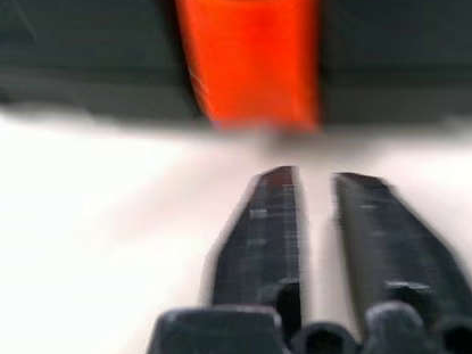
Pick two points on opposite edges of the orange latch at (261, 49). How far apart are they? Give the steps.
True size ≈ 2.8 cm
Endpoints: (184, 49), (319, 49)
Size in the image = 319 − 184 = 135 px
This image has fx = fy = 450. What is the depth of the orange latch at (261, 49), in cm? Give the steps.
Distance = focal length × true size ÷ size in the image = 450 × 2.8 ÷ 135 = 9.3 cm
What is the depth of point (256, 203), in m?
0.088
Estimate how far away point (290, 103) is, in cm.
9.6
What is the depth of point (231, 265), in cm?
6.7
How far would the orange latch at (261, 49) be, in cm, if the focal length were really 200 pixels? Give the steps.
Distance = focal length × true size ÷ size in the image = 200 × 2.8 ÷ 135 = 4.1 cm
